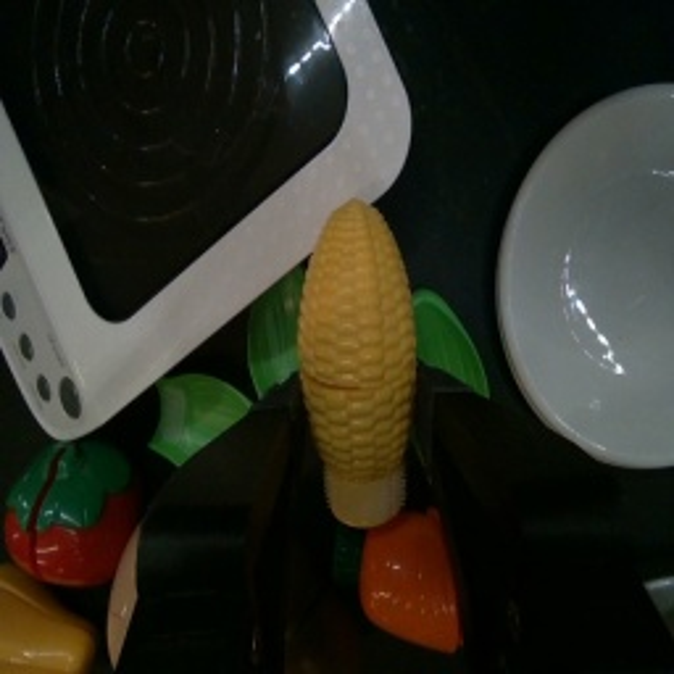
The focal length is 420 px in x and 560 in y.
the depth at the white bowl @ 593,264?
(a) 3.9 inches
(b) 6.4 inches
b
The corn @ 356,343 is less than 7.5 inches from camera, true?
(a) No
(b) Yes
b
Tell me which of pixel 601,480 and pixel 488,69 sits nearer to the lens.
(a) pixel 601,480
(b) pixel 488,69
a
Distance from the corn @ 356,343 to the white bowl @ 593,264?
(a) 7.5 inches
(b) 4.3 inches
b
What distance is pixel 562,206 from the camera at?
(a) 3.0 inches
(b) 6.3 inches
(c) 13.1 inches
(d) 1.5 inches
b
